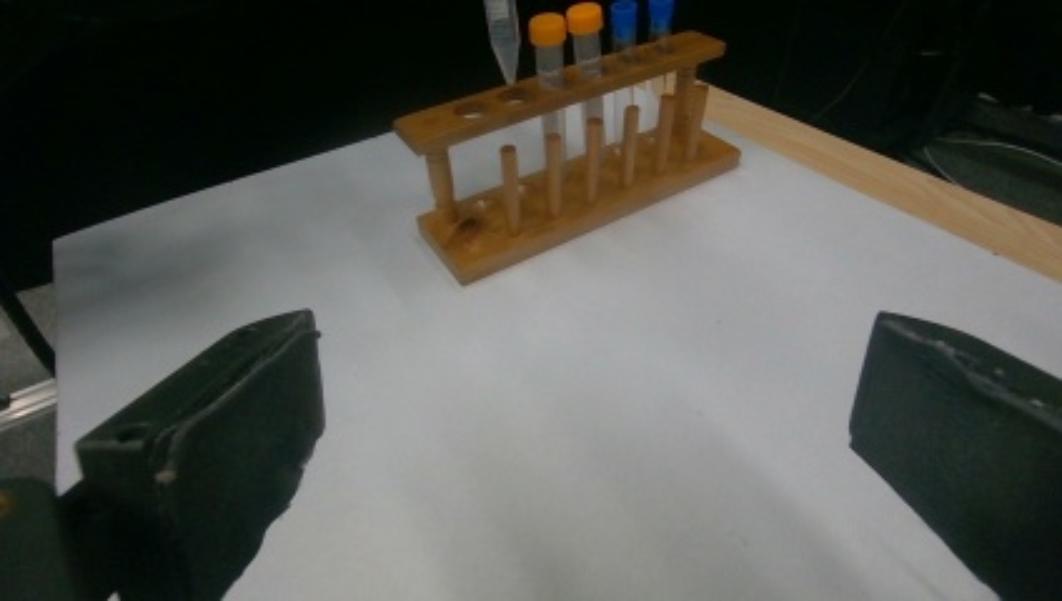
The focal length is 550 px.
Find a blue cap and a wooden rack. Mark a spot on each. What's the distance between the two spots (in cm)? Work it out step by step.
Blue cap: at (622, 31), depth ≈ 34.5 cm
Wooden rack: at (484, 231), depth ≈ 35.2 cm
Difference in the image plane ≈ 15.5 cm
Depth difference = 35.2 − 34.5 = 0.7 cm
Straight-line distance = √(difference in the image plane² + depth difference²) = √(15.5² + 0.7²) = 15.5 cm
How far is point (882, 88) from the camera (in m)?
1.318
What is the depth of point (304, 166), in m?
0.455
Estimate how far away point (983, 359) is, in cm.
6.8
